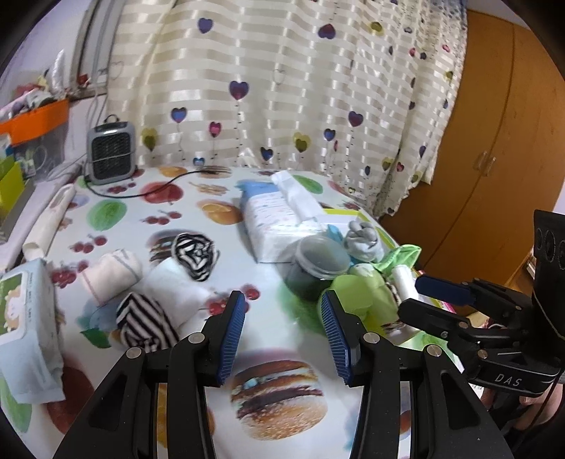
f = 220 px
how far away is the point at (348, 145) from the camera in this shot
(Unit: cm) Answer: I'd say 80.5 cm.
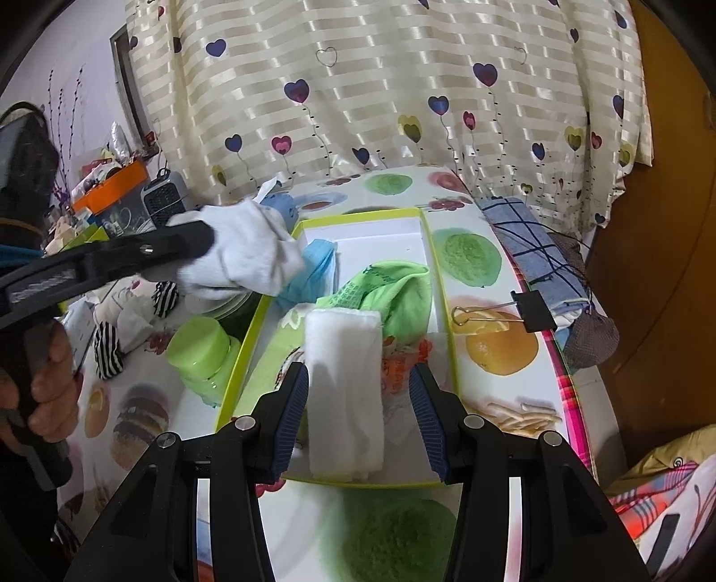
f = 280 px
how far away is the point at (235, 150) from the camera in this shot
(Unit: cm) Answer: I'd say 56.2 cm.
